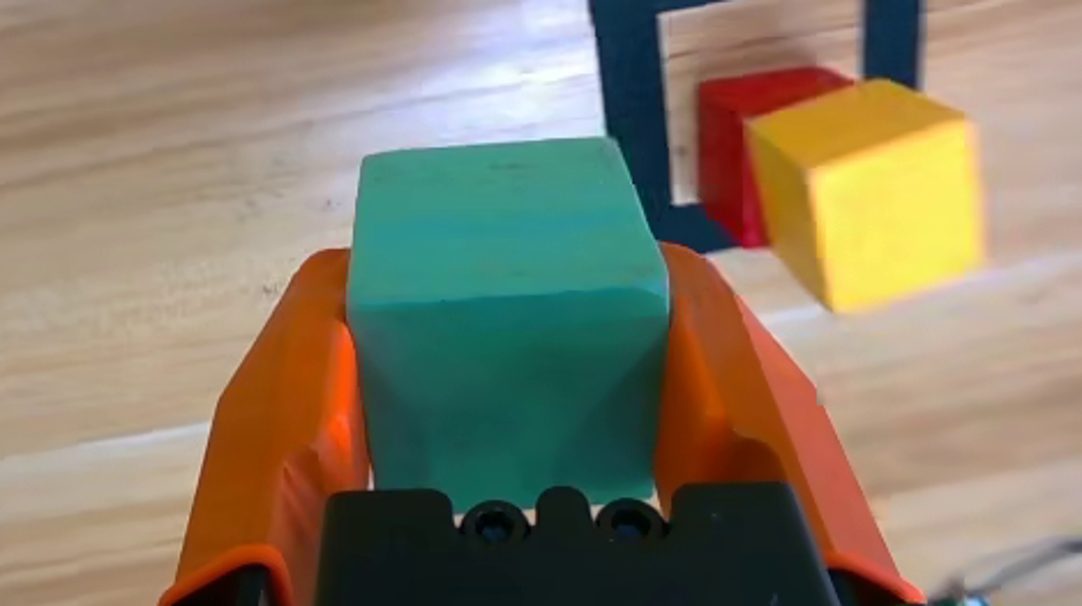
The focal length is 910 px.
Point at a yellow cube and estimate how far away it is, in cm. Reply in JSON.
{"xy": [870, 192], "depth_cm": 20.7}
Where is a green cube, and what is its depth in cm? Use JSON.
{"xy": [508, 303], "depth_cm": 11.1}
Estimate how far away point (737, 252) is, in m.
0.30
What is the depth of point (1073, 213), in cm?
30.7
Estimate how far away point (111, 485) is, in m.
0.32
